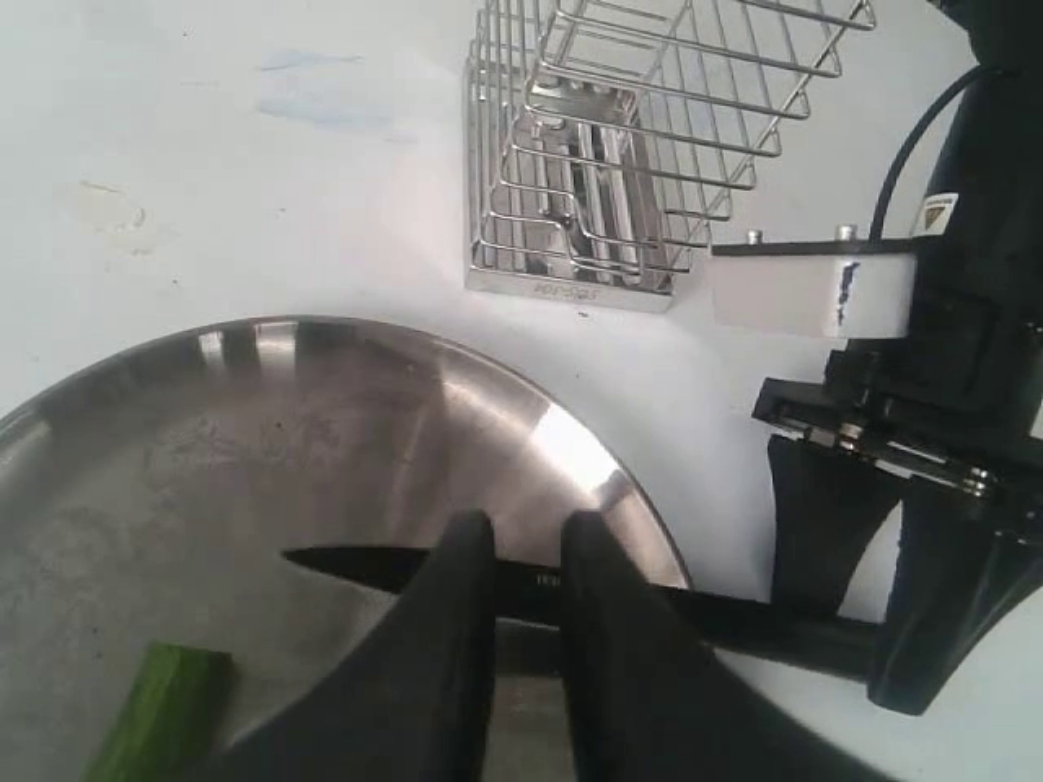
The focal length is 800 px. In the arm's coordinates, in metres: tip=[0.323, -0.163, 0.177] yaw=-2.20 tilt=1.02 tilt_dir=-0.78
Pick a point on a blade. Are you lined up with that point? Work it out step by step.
Blade: at (352, 566)
Spot straight below the gripper: (391, 771)
Gap right in the picture ≈ -0.020 m
Gap up in the picture ≈ 0.062 m
Picture right, in the arm's axes = (cos(yaw), sin(yaw)) = (cos(-2.20), sin(-2.20)) = (-0.589, -0.808)
Picture up, in the arm's axes = (-sin(yaw), cos(yaw)) = (0.808, -0.589)
Move = gap right × picture right + gap up × picture up = -0.020 × (-0.589, -0.808) + 0.062 × (0.808, -0.589) = (0.062, -0.020) m
New position = tip + move = (0.323, -0.163) + (0.062, -0.020) = (0.385, -0.183) m
Distance to move = √(0.062² + (-0.020)²) = 0.065 m
Lined up (within 0.02 m)? 0.065 ≥ 0.02, so no
